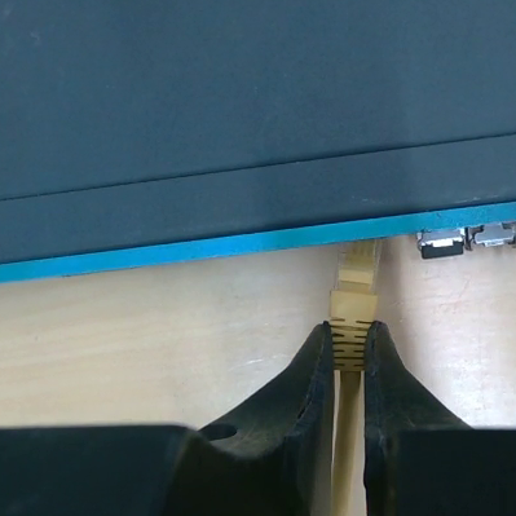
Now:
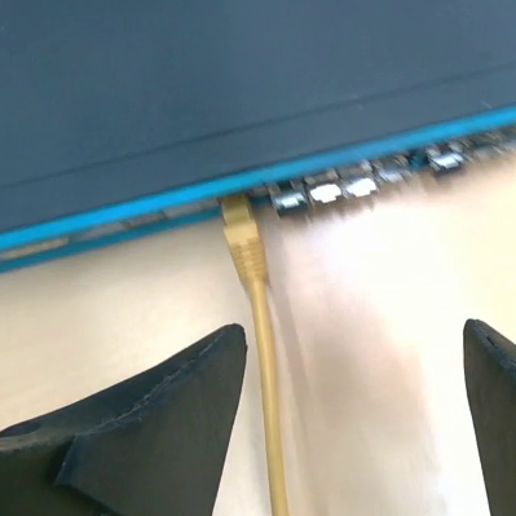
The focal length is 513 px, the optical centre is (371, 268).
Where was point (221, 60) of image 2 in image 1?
out of view
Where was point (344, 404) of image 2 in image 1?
hidden
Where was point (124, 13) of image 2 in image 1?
out of view
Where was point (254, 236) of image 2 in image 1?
moved
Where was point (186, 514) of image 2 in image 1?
on the gripper
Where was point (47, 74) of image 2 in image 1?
out of view
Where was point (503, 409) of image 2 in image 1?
on the gripper
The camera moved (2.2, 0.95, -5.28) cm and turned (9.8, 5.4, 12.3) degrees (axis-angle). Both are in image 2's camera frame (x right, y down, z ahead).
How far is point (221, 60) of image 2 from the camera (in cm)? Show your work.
Match in image 1: out of view, so can't triangulate
Estimated depth ≈ 18.2 cm
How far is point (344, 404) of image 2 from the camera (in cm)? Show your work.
Match in image 1: hidden, so can't triangulate
Estimated depth ≈ 21.6 cm
